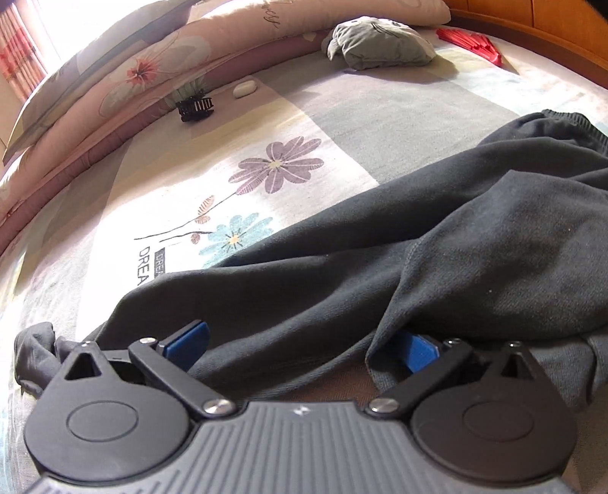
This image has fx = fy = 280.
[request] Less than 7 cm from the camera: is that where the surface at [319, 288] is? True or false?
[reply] False.
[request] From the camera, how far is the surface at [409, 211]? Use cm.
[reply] Estimated at 17 cm.
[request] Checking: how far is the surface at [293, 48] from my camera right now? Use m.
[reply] Roughly 0.57 m from the viewpoint.
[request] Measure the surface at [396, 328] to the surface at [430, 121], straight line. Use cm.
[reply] About 27 cm apart.
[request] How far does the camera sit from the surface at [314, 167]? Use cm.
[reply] 28 cm.
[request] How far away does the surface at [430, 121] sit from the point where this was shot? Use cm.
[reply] The surface at [430, 121] sits about 28 cm away.
